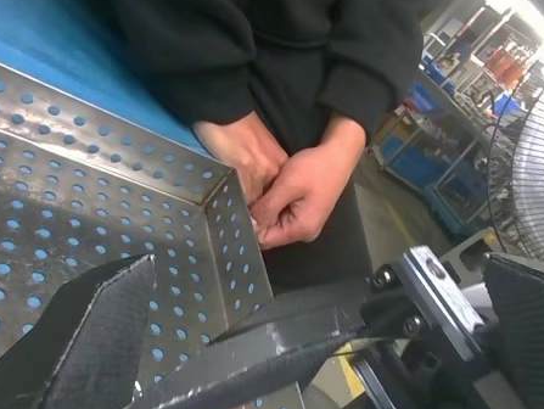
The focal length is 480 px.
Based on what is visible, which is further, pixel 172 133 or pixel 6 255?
pixel 172 133

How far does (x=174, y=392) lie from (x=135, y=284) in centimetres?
2.5

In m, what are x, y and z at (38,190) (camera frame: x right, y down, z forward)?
(-0.122, -0.007, 0.248)

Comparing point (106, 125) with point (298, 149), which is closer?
point (106, 125)

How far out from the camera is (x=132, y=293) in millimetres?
89

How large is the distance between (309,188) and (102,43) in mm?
226

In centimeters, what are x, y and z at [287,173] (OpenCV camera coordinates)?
(1.5, -2.8, 44.6)

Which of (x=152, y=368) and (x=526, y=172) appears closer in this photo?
(x=152, y=368)

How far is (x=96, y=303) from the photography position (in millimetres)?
74

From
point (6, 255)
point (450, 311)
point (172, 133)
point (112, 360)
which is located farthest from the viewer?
point (172, 133)

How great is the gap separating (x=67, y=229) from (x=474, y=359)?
20.4cm

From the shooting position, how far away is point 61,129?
281 mm

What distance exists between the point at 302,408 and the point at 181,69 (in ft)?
0.943

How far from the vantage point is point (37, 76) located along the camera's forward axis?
1.053 feet

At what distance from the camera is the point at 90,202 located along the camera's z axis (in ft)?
0.873

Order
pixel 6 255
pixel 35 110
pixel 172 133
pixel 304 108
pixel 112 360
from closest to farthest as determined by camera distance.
pixel 112 360
pixel 6 255
pixel 35 110
pixel 172 133
pixel 304 108

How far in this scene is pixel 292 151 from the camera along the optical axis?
48.3 centimetres

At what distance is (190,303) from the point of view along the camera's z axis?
26.1cm

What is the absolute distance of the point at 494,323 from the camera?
4.34 inches

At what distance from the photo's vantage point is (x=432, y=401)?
0.410 feet

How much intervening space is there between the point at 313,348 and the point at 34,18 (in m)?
0.376

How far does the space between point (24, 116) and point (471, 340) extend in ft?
0.850

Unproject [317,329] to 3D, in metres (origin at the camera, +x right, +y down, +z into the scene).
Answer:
(0.011, 0.031, 0.117)
